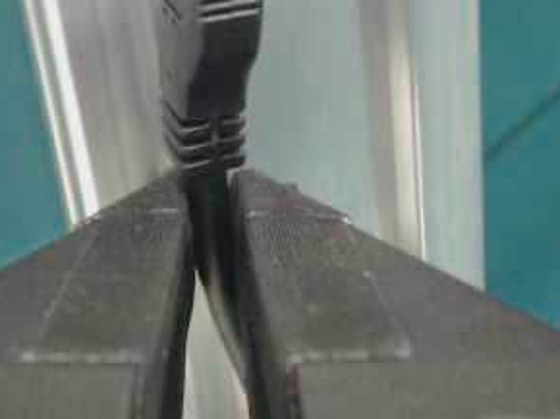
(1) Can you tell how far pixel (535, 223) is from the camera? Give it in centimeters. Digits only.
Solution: 23.5
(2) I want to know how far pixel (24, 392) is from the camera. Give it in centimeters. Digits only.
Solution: 7.8
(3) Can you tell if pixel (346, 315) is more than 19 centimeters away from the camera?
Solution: nope
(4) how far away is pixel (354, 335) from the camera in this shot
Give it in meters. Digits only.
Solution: 0.090
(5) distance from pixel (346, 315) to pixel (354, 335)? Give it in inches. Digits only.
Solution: 0.2
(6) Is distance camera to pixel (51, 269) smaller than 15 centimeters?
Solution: yep
